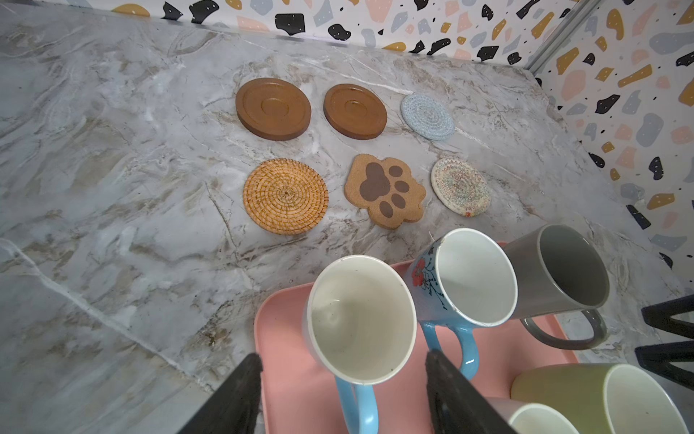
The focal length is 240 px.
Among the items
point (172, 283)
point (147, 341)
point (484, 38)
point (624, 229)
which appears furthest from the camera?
point (484, 38)

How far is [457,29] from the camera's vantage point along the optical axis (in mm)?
556

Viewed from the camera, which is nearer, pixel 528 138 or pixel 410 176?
pixel 410 176

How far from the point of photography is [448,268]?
261mm

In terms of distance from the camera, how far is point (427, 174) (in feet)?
1.307

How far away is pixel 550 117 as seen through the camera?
0.574m

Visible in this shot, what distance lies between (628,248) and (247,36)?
777 mm

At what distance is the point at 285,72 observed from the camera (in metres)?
0.410

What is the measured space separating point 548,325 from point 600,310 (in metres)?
0.120

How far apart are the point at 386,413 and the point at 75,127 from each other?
459mm

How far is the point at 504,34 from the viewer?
594 mm

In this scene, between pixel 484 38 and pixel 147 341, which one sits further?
pixel 484 38

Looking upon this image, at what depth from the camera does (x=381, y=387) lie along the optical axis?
253 mm

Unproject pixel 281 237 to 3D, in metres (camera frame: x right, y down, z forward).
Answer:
(-0.074, 0.014, 0.292)

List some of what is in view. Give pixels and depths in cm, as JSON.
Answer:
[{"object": "light blue mug", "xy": [471, 280], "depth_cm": 25.2}, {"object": "plain blue mug", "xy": [361, 319], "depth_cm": 25.3}, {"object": "paw-shaped coaster", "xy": [385, 191], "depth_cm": 35.2}]

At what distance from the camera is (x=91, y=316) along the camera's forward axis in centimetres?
21.9

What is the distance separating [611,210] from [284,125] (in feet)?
2.108

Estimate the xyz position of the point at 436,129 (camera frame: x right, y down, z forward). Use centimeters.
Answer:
(16.9, -16.3, 43.9)
